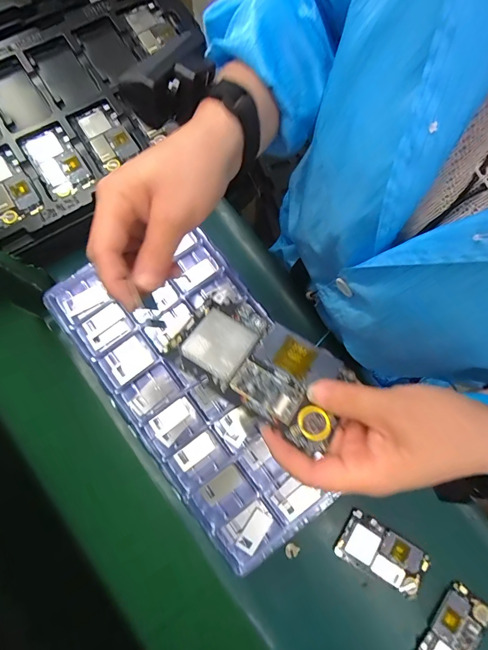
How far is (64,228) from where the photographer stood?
524 mm

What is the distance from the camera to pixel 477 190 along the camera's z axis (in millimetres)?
180

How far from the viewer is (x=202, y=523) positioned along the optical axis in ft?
1.26

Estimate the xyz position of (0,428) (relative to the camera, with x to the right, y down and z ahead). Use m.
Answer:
(-0.412, 0.175, 0.589)

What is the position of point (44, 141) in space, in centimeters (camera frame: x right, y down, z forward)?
(-31.5, -29.0, 55.0)

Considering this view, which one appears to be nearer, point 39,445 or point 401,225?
point 401,225

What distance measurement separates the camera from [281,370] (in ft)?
0.78

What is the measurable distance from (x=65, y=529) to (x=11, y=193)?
55.4 centimetres

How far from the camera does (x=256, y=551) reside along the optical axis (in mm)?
374

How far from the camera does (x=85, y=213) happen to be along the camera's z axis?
52.8cm

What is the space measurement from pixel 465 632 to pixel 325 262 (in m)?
0.55

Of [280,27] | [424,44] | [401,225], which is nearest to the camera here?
[424,44]

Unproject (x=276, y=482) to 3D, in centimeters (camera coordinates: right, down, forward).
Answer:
(3.6, 17.7, 39.3)

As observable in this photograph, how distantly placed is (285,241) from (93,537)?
0.59 metres

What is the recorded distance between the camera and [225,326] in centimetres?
25.1

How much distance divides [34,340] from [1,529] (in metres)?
0.30

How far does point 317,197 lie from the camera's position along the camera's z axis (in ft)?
0.93

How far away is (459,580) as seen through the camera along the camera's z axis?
0.49 metres

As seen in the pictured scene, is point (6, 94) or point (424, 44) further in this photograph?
point (6, 94)

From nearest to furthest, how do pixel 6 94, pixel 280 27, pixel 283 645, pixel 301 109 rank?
1. pixel 280 27
2. pixel 301 109
3. pixel 283 645
4. pixel 6 94

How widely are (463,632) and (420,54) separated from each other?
66.8cm

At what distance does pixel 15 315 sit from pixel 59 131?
301 mm

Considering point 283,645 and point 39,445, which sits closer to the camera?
point 283,645
